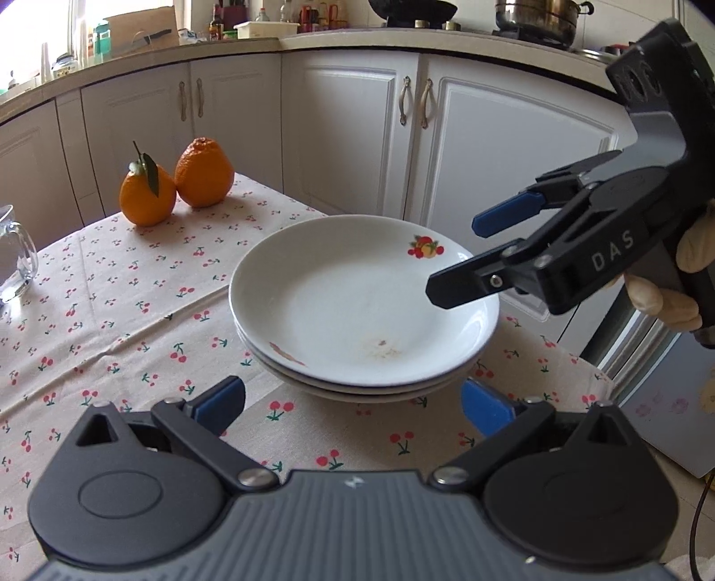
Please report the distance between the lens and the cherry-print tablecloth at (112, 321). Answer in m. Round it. Roughly 0.23 m.
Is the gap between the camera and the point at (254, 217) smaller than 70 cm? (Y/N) Y.
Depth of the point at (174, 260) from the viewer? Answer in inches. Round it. Roughly 12 in.
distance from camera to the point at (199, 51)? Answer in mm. Roughly 756 mm.
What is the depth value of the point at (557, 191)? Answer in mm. Roughly 181 mm.
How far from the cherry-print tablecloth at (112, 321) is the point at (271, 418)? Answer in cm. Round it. Roughly 17 cm.
